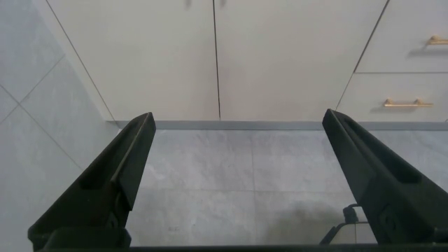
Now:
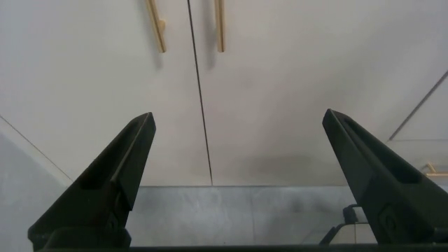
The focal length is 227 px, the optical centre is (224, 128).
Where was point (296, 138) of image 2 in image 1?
[282, 69]
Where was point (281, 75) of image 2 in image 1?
[269, 11]
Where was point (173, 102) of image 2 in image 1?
[198, 32]
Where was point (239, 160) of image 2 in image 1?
[241, 90]
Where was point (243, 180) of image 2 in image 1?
[244, 113]
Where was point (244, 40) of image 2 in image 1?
out of view
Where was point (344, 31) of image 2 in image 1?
out of view
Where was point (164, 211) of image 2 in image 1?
[181, 144]
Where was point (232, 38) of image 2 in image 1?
out of view
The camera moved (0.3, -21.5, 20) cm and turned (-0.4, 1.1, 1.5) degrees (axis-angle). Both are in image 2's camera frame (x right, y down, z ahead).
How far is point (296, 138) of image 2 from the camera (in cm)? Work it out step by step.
In image 1: (282, 69)
Lens distortion: small
Corrected for the turn = (282, 69) rotated by (0.4, -1.1, -1.5) degrees = (276, 66)
Parallax in y = 66 - 138 = -72 px
Pixels from centre = 66 - 128 = -62 px
Depth = (focal length * move down - pixels from centre * move ahead) / parallax = (227 * (-21.5) - (-62) * 20) / (-72) = (-4880.5 - (-1240)) / (-72) = -3640.5 / (-72) = 50.6 cm
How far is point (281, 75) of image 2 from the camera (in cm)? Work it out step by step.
In image 1: (269, 11)
Lens distortion: small
Corrected for the turn = (269, 11) rotated by (0.4, -1.1, -1.5) degrees = (262, 8)
Parallax in y = 8 - 75 = -67 px
Pixels from centre = 8 - 128 = -120 px
Depth = (focal length * move down - pixels from centre * move ahead) / parallax = (227 * (-21.5) - (-120) * 20) / (-67) = (-4880.5 - (-2400)) / (-67) = -2480.5 / (-67) = 37.0 cm
